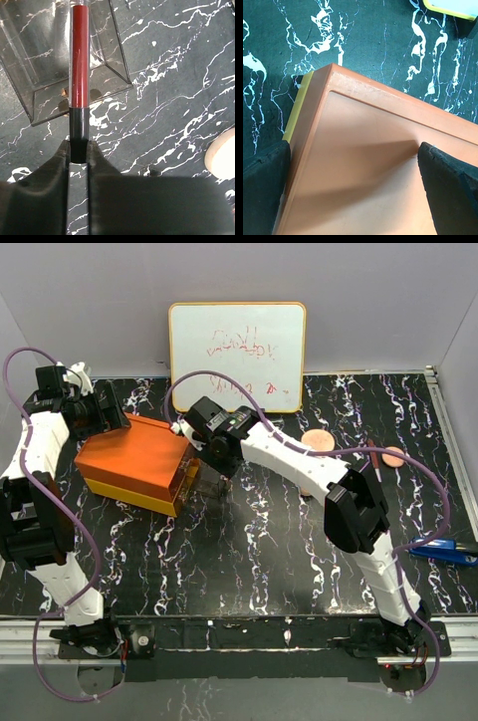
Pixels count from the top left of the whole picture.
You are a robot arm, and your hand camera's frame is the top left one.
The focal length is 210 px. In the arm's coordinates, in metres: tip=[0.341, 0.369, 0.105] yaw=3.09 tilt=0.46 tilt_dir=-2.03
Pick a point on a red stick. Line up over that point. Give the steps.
Red stick: pixel (80, 59)
Where the gripper would land: (80, 144)
Gap right in the picture ≈ 0.003 m
Gap up in the picture ≈ 0.057 m
Picture right, in the arm's axes = (cos(yaw), sin(yaw)) = (cos(3.09), sin(3.09)) = (-0.999, 0.052)
Picture up, in the arm's axes = (-sin(yaw), cos(yaw)) = (-0.052, -0.999)
Move = gap right × picture right + gap up × picture up = 0.003 × (-0.999, 0.052) + 0.057 × (-0.052, -0.999) = (-0.006, -0.057) m
Goal = tip + move = (0.341, 0.369) + (-0.006, -0.057) = (0.335, 0.312) m
Distance to move = √((-0.006)² + (-0.057)²) = 0.057 m
Lined up before the move (within 0.02 m)? 0.057 ≥ 0.02, so no
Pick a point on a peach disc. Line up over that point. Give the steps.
Peach disc: pixel (233, 152)
Where the gripper would land: (80, 144)
Gap right in the picture ≈ 0.234 m
Gap up in the picture ≈ -0.092 m
Picture right, in the arm's axes = (cos(yaw), sin(yaw)) = (cos(3.09), sin(3.09)) = (-0.999, 0.052)
Picture up, in the arm's axes = (-sin(yaw), cos(yaw)) = (-0.052, -0.999)
Move = gap right × picture right + gap up × picture up = 0.234 × (-0.999, 0.052) + (-0.092) × (-0.052, -0.999) = (-0.229, 0.104) m
Goal = tip + move = (0.341, 0.369) + (-0.229, 0.104) = (0.112, 0.473) m
Distance to move = √((-0.229)² + 0.104²) = 0.252 m
Lined up before the move (within 0.02 m)? 0.252 ≥ 0.02, so no
